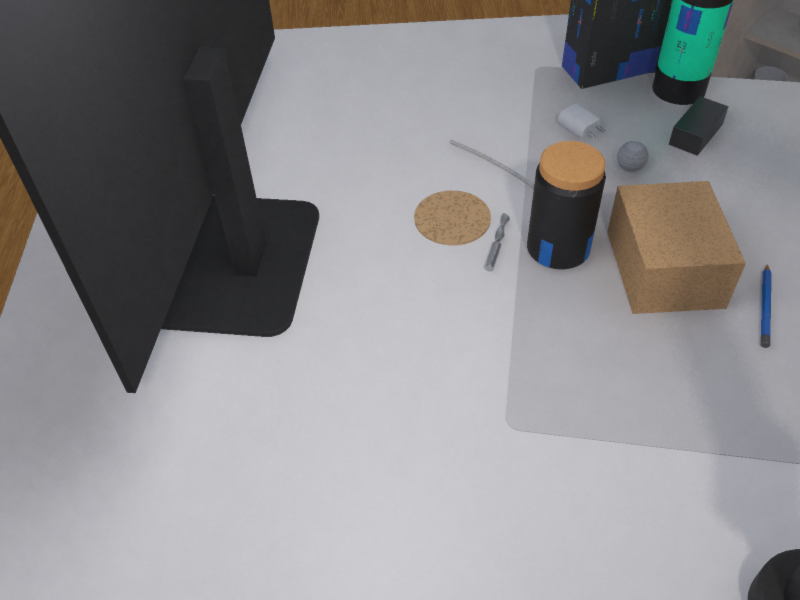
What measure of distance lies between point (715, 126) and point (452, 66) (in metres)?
0.398

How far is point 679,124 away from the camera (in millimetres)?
1093

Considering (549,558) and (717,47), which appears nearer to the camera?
(549,558)

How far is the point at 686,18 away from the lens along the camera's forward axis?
1079 mm

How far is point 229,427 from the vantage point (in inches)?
33.02

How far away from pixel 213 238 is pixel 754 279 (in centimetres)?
64.8

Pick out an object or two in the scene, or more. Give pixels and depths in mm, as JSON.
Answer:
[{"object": "box", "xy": [674, 247], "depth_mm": 881}, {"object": "monitor", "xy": [151, 165], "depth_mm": 707}]

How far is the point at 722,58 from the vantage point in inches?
86.52

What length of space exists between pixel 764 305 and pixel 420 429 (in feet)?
1.361

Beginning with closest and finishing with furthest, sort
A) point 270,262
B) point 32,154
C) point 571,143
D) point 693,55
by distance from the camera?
point 32,154
point 571,143
point 270,262
point 693,55

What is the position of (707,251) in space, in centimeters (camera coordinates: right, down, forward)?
(33.0, -5.2, 87.6)

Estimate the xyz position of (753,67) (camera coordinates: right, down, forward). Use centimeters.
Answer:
(103.8, -68.2, 239.2)

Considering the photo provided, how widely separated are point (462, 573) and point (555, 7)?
2.424m

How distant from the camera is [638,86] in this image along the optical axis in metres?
1.204

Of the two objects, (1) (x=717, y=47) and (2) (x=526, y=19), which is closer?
(1) (x=717, y=47)

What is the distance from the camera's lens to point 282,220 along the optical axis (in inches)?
40.34

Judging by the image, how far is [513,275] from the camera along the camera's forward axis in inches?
38.02

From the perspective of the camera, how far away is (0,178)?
2.257 meters
